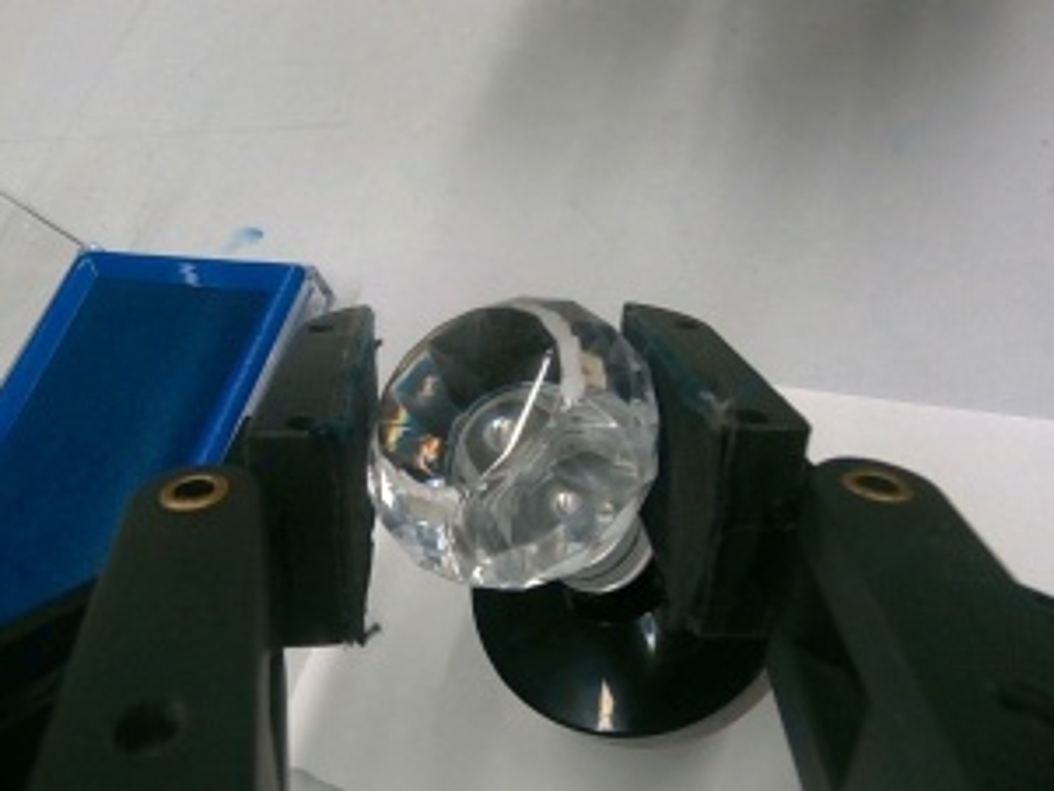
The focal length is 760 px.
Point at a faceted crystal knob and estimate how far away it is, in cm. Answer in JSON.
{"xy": [512, 446], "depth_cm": 7.1}
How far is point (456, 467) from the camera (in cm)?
7.3
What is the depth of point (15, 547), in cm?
19.0
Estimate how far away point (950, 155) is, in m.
0.174
